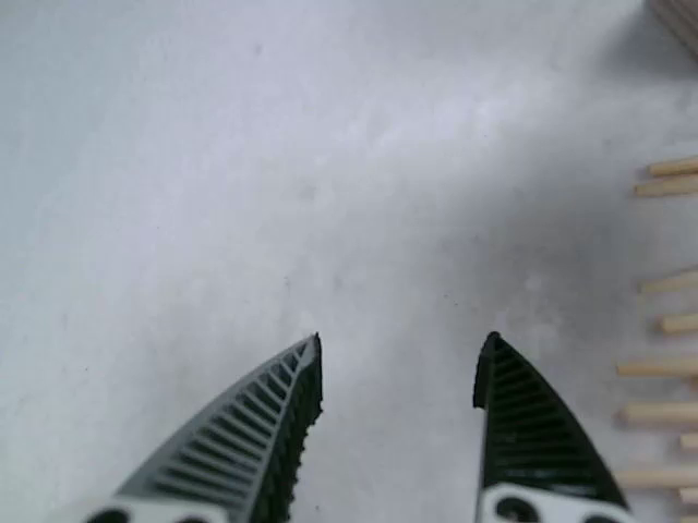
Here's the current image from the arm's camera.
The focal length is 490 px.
1. Say which is more distant from the camera: the spot at (657, 479) or the spot at (192, 377).
The spot at (192, 377).
2. What's the camera's distance to the spot at (472, 435)?
Around 5.7 inches.
3. quick check: the spot at (48, 486) or the spot at (538, 142) closer to cam?
The spot at (538, 142).
